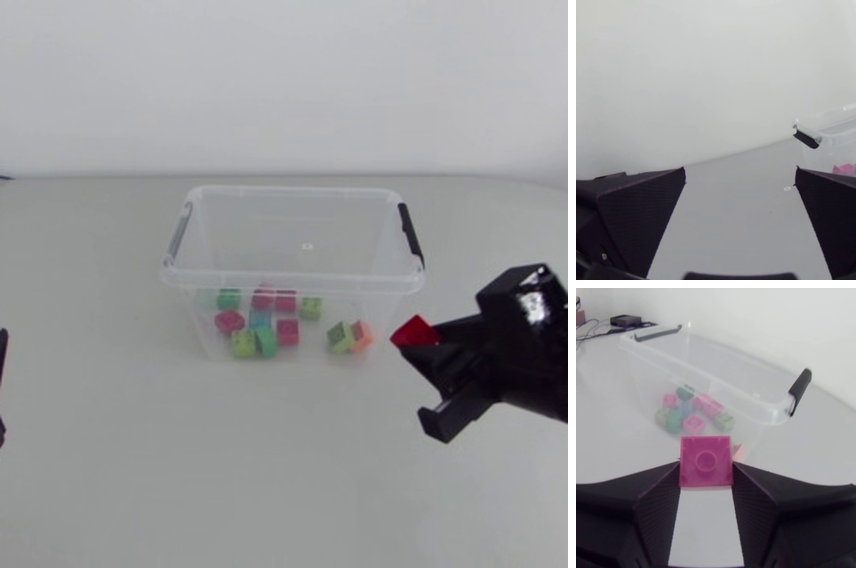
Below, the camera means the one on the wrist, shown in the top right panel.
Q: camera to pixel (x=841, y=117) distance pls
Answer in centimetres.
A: 36.7
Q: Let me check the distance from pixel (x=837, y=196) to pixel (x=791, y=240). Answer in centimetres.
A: 27.5
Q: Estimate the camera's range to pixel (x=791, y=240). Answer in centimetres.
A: 26.4
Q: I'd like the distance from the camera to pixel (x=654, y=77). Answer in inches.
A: 29.1
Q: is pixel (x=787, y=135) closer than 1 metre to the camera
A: yes
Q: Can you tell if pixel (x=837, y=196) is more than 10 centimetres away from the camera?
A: no
